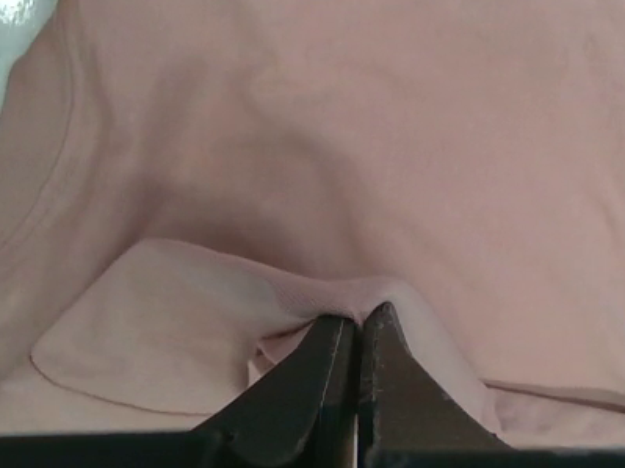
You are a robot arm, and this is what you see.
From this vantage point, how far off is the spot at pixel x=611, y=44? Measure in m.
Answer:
0.292
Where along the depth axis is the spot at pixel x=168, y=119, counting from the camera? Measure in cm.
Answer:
24.2
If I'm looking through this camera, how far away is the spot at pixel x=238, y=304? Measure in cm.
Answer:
24.1
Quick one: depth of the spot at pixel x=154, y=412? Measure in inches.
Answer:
10.2
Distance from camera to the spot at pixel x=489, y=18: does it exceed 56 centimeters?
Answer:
no
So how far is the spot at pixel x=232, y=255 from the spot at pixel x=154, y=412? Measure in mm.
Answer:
70
